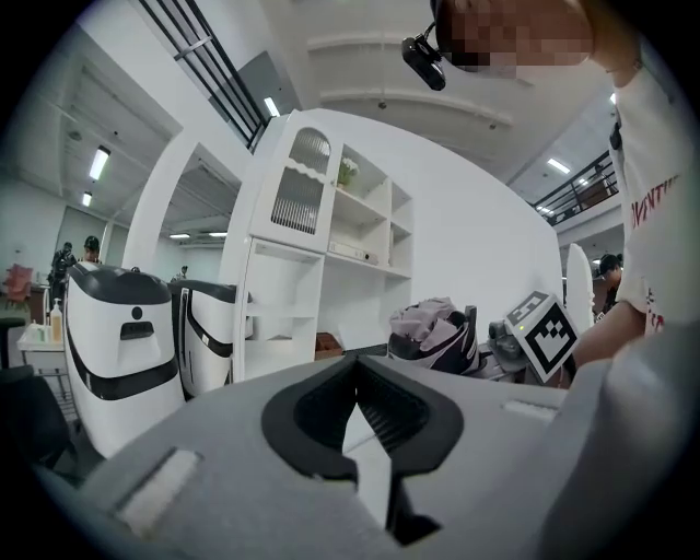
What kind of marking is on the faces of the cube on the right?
Black and white square fiducial-style patterns
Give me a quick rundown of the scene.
Fisheye view of a bright indoor space with white walls, a white shelving cabinet and two white-and-black machines on the left. Black gripper jaws sit in the foreground, with a bag holding crumpled fabric and a patterned cube beyond them. A person in a white top leans in from the right, and other people are visible in the background.
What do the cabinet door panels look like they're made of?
Ribbed glass
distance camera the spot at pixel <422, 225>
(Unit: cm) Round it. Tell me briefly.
121 centimetres from the camera.
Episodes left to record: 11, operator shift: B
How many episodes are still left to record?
There are 11 episodes left to record.
